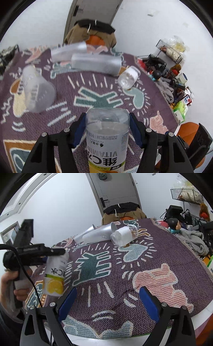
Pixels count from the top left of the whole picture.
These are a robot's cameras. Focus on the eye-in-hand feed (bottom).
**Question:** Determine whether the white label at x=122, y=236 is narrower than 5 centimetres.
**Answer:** no

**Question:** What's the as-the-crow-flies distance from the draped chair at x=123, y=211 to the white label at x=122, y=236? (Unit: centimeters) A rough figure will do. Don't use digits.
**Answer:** eighty-seven centimetres

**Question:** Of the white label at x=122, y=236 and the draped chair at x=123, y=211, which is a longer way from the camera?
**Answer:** the draped chair

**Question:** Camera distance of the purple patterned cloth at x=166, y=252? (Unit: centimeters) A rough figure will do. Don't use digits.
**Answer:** twenty-one centimetres

